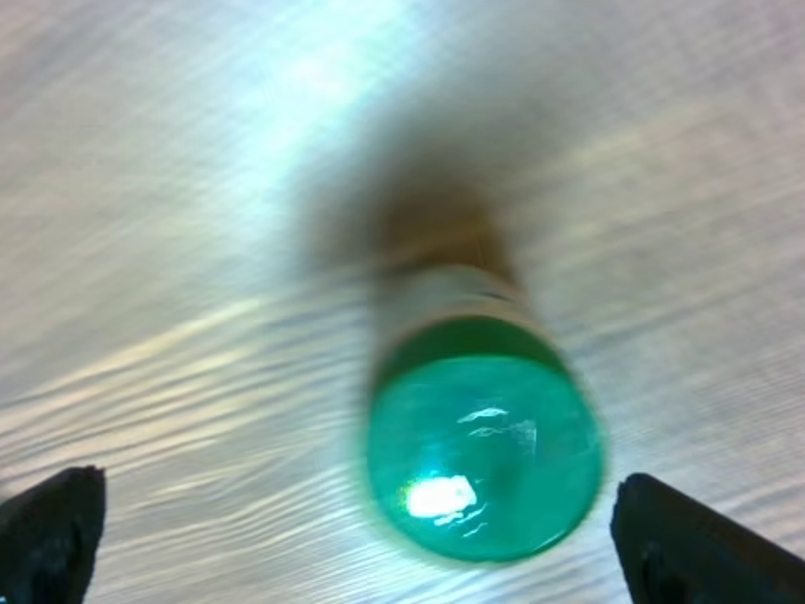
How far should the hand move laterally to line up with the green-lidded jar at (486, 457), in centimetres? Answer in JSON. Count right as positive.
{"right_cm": 3.2}

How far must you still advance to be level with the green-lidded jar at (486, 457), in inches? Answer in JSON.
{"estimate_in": 1.5}

